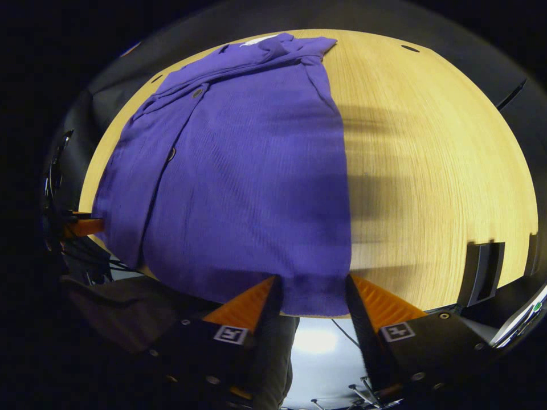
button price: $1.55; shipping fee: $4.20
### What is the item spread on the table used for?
Wearing as clothing

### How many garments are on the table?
There is one garment on the table.

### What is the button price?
$1.55

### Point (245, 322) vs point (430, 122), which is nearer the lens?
point (245, 322)

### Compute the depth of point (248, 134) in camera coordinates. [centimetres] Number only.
16.0

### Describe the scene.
A purple buttoned garment is laid out on a light wooden table, seen through a wide-angle lens. Two dark gripper fingers with orange parts and square printed markers reach in from the bottom of the view. The surroundings are mostly dark, with a pale floor visible below the table.

